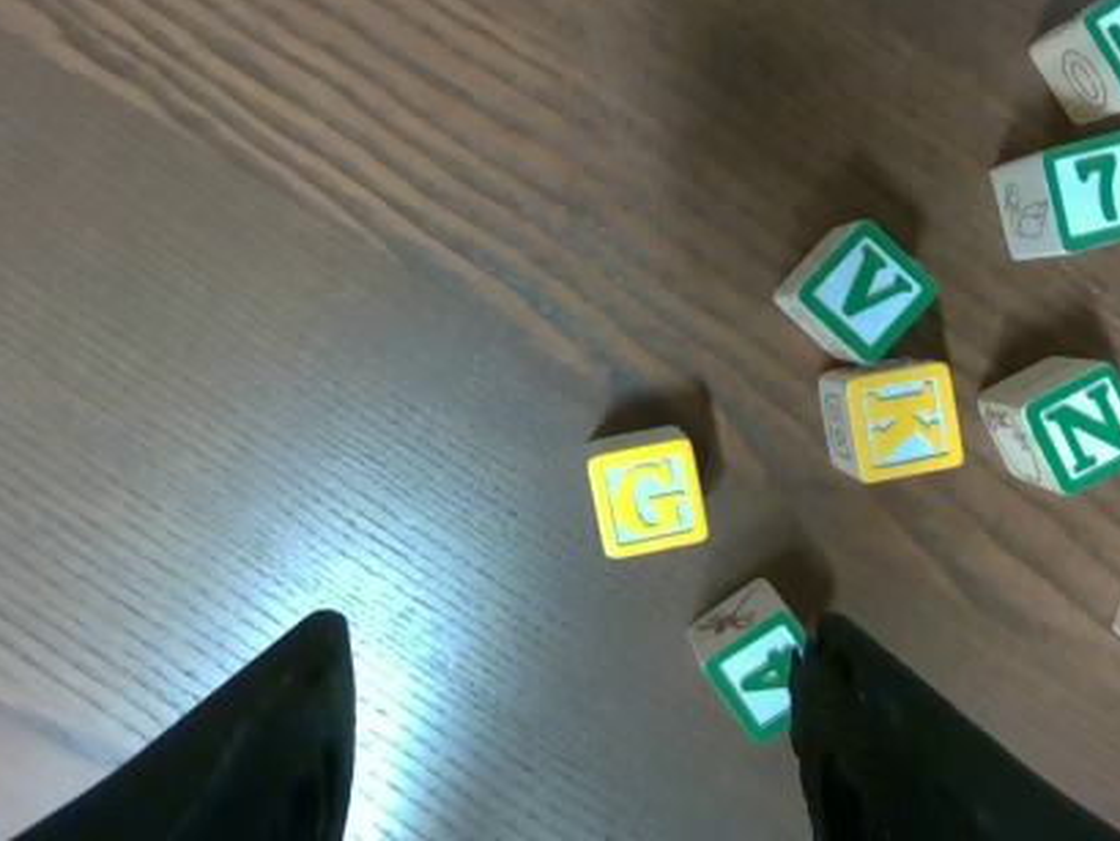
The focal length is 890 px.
(1) Let me know whether the yellow-topped cube at pixel (644,472) exceeds 1 cm in width.
Solution: yes
